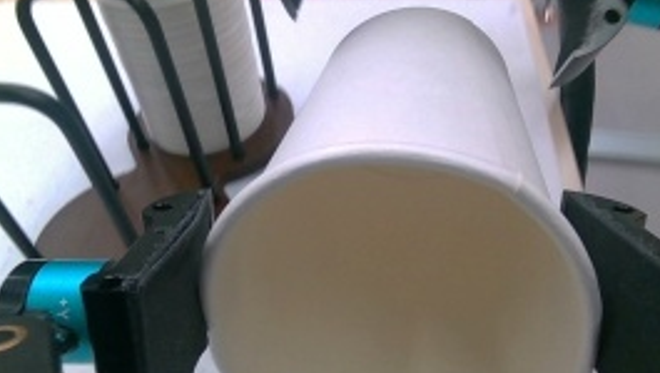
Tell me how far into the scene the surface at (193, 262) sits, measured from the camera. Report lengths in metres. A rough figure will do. 0.09
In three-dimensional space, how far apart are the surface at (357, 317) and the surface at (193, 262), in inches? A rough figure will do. 1
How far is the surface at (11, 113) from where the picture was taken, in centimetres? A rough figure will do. 41
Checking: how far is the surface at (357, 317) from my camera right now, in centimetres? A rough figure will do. 9
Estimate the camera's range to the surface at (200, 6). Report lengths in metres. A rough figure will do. 0.26
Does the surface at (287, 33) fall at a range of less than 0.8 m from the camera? Yep.
